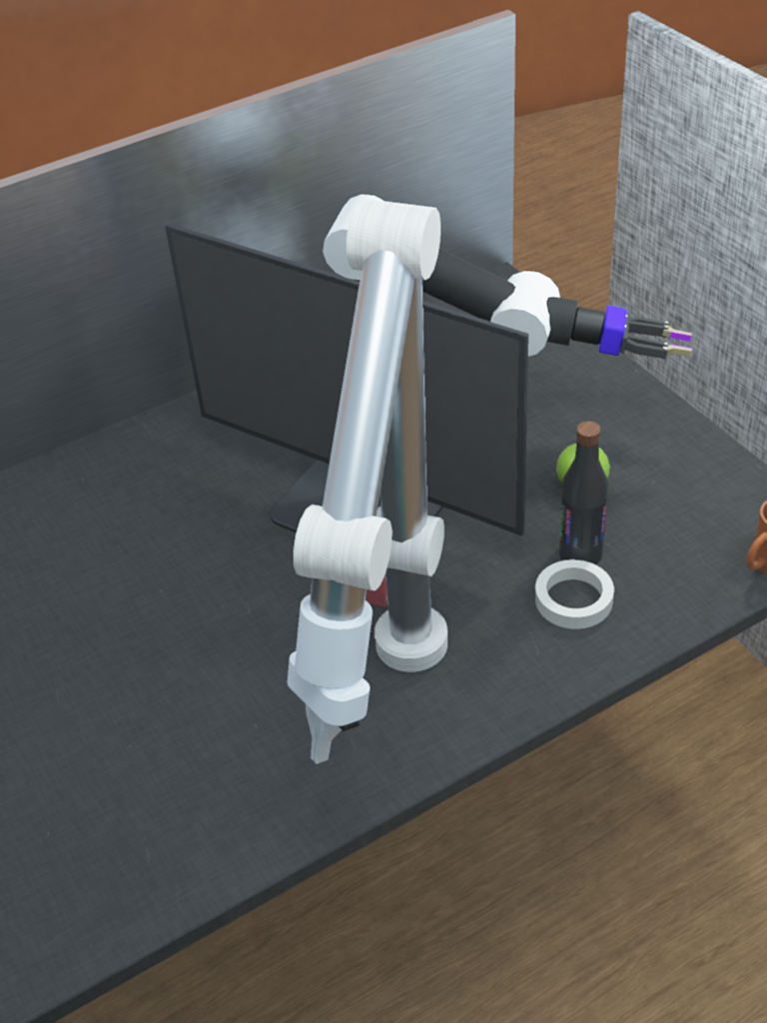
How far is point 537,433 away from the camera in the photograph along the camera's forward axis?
2.12 meters

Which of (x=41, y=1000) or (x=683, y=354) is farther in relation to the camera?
(x=683, y=354)

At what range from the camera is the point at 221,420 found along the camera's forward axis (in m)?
2.06

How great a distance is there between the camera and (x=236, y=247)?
1.80 m

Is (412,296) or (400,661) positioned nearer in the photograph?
(412,296)

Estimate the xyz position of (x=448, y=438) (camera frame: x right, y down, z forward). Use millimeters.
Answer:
(86, -97, 1811)

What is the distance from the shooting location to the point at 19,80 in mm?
3838

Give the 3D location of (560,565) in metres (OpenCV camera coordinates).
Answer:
(0.243, 0.075, 1.887)

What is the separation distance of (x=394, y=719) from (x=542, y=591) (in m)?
0.28

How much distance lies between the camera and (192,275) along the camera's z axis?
1.88 metres

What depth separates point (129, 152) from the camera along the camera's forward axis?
1.93m

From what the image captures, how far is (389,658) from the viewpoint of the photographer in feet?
5.87

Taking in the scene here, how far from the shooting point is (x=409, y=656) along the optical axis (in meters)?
1.77

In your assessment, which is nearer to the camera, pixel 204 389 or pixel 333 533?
pixel 333 533

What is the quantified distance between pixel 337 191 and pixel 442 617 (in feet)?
2.45

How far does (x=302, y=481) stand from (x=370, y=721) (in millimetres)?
457

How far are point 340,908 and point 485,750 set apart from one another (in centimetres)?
85.0
